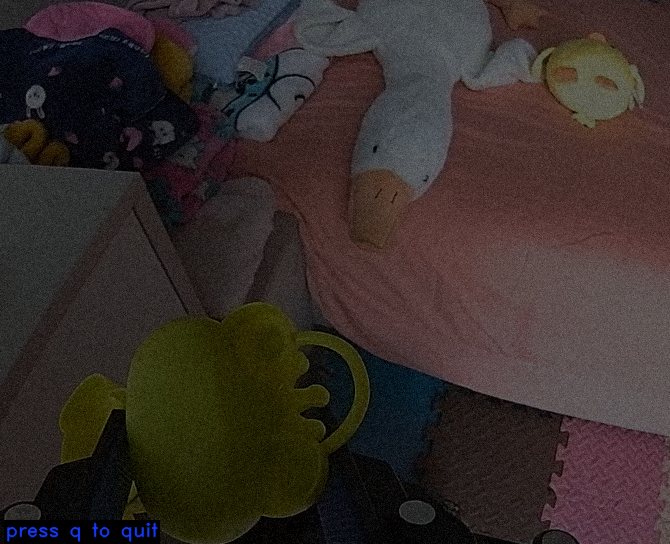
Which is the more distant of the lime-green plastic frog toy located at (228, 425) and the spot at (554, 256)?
spot at (554, 256)
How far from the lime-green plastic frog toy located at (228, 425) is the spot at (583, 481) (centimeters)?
101.7
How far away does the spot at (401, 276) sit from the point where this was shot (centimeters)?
76.8
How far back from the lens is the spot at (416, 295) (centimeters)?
79.2
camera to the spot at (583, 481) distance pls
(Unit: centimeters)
85.7
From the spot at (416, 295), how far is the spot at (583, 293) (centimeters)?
27.4
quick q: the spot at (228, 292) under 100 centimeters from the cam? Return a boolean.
true
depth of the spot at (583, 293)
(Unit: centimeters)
68.4
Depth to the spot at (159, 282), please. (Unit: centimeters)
41.4
